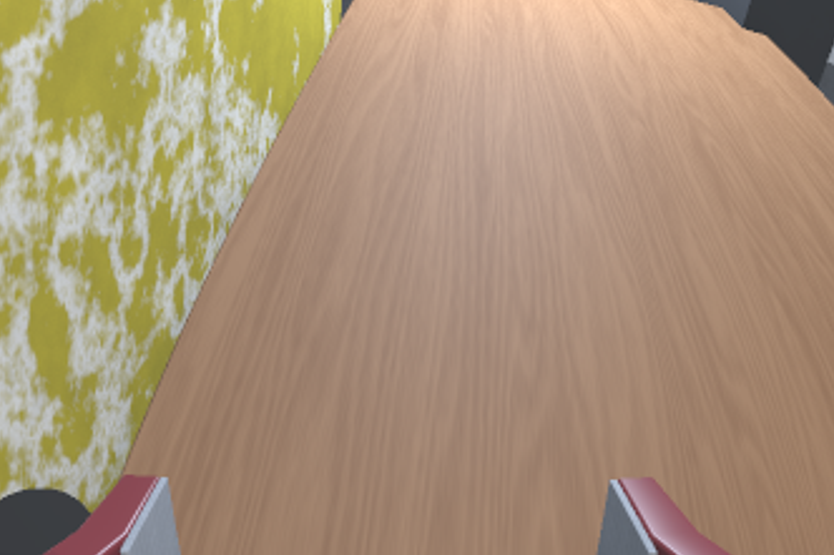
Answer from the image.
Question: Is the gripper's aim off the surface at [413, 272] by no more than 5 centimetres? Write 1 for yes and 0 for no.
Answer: 1

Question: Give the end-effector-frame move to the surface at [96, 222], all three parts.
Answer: Left by 17.6 centimetres, up by 1.4 centimetres, forward by 28.8 centimetres.

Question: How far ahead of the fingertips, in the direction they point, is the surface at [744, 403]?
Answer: 22.7 centimetres.

